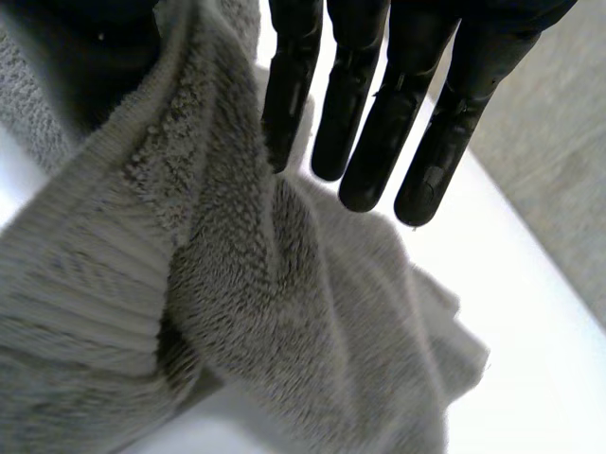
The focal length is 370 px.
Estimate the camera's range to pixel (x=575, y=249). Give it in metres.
0.564 metres, roughly.

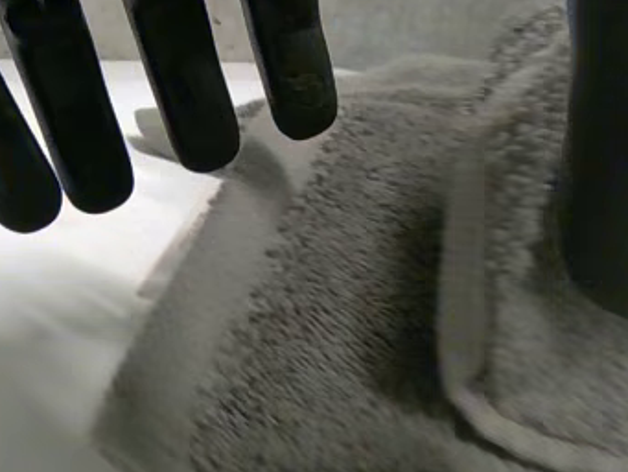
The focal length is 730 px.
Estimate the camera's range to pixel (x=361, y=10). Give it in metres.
0.994 metres, roughly.

